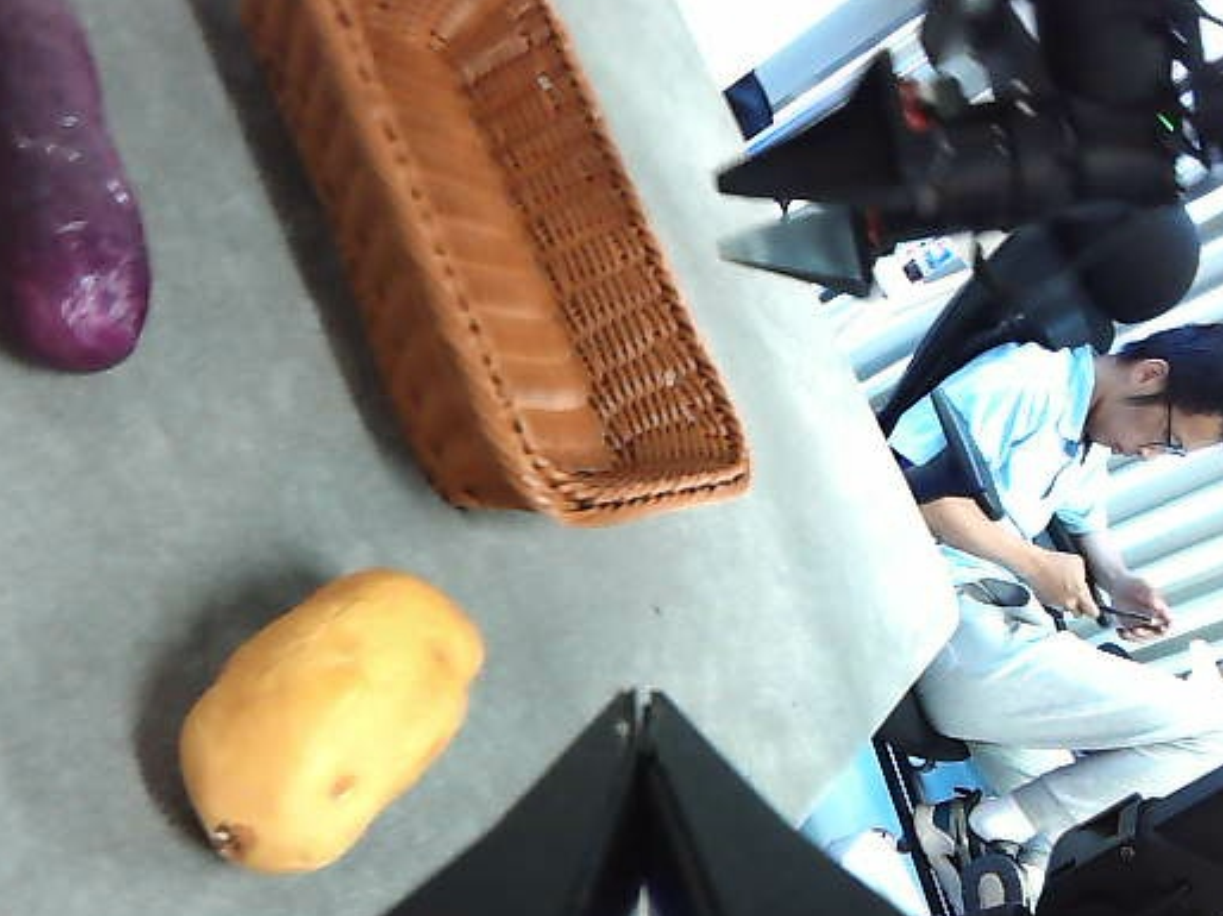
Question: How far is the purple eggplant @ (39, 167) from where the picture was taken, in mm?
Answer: Depth: 279 millimeters.

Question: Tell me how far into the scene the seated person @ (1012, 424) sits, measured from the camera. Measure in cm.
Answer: Its depth is about 179.8 centimeters.

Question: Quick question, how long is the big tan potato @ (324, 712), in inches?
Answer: I'd say 3.3 inches.

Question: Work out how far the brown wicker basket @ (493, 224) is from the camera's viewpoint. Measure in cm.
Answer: Somewhere near 52.0 centimeters.

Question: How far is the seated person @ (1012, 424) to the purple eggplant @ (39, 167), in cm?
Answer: About 170.6 centimeters.

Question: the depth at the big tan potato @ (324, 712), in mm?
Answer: Maybe 257 millimeters.

